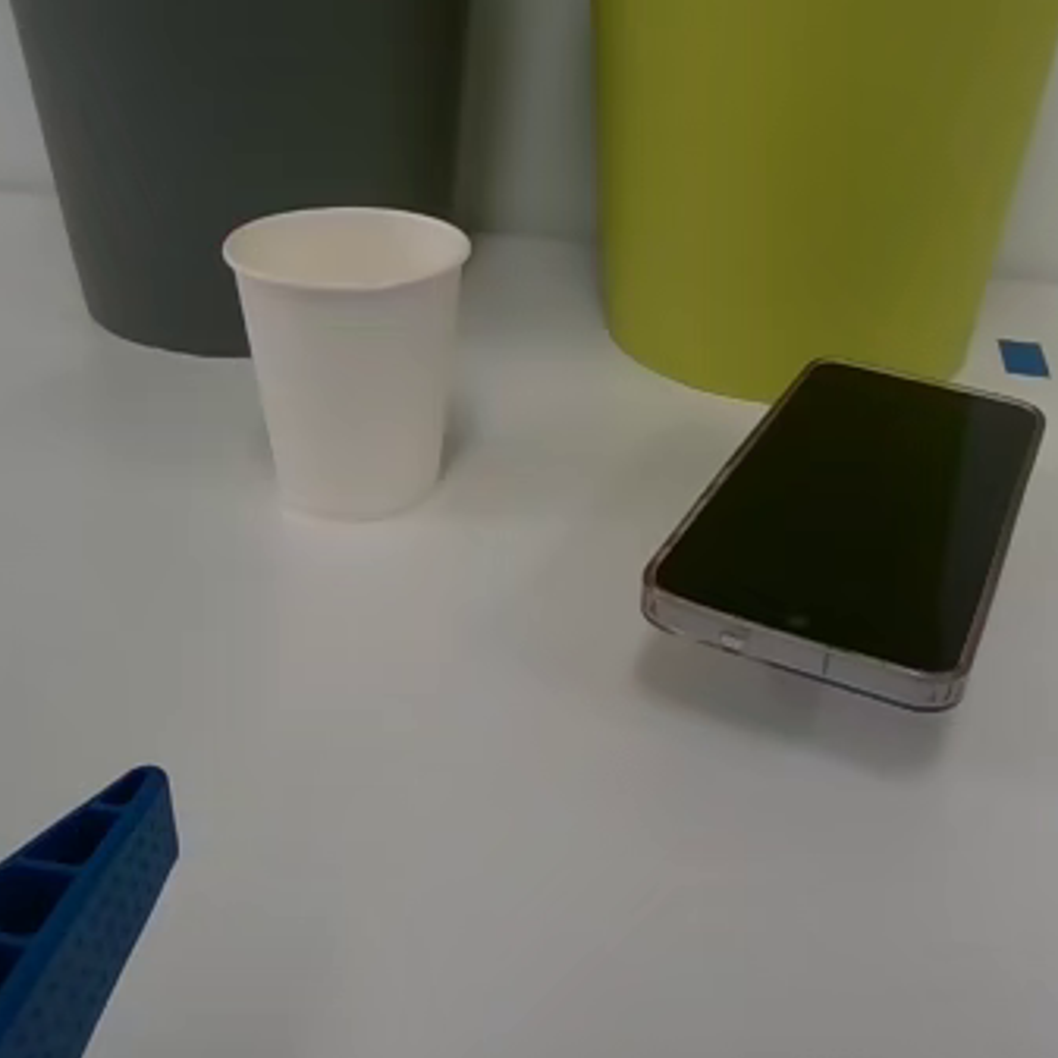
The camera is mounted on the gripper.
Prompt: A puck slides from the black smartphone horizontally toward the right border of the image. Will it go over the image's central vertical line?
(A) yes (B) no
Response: B

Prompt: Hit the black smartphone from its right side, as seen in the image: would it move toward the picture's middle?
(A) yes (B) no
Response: A

